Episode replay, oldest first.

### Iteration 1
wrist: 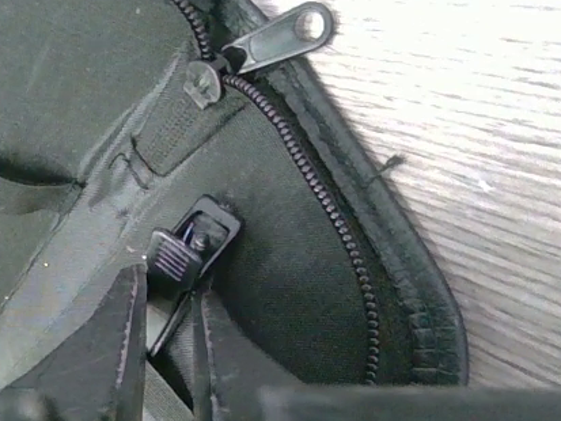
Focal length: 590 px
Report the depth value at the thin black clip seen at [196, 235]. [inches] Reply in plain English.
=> About 5.8 in.
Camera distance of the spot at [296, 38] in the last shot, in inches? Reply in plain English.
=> Somewhere near 5.2 in.

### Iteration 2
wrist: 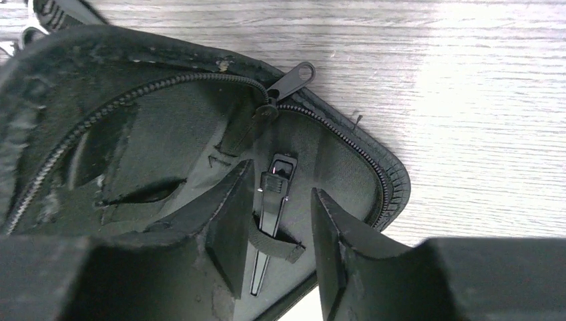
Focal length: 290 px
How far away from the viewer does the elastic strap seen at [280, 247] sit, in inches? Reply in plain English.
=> 7.2 in or so.
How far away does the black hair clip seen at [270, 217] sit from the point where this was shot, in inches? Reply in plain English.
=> Roughly 6.7 in.
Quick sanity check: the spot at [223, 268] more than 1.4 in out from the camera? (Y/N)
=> Y.

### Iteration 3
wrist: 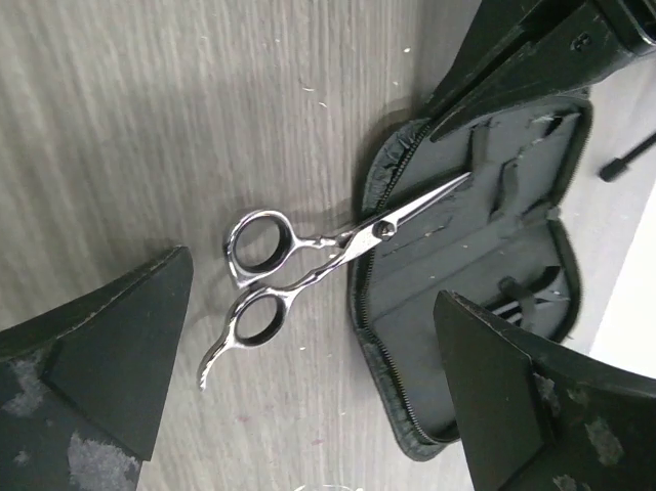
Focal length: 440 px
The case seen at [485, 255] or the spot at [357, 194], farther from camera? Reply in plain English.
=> The case seen at [485, 255] sits farther back.

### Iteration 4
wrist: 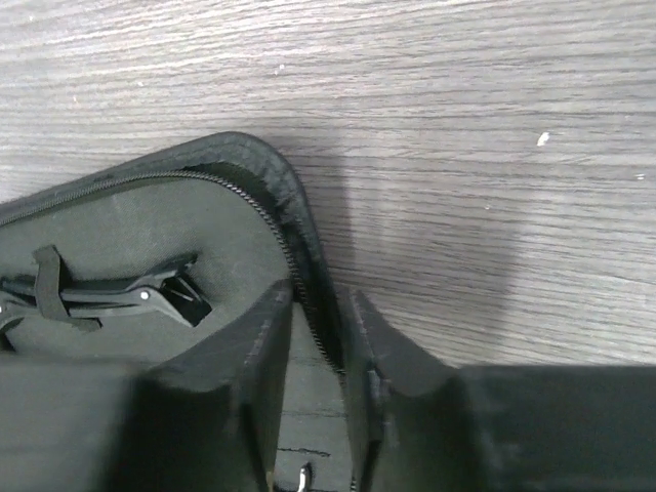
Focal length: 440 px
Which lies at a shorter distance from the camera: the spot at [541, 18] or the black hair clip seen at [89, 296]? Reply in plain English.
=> The spot at [541, 18] is nearer.
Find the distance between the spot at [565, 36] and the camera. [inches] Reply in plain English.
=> Roughly 4.8 in from the viewpoint.
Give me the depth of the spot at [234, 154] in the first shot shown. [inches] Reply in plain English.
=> 5.6 in from the camera.
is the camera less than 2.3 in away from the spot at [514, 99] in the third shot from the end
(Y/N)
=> N.
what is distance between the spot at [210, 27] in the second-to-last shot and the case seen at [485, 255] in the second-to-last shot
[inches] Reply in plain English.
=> About 9.1 in.
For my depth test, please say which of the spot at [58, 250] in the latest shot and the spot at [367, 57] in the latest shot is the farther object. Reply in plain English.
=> The spot at [58, 250] in the latest shot lies farther out.
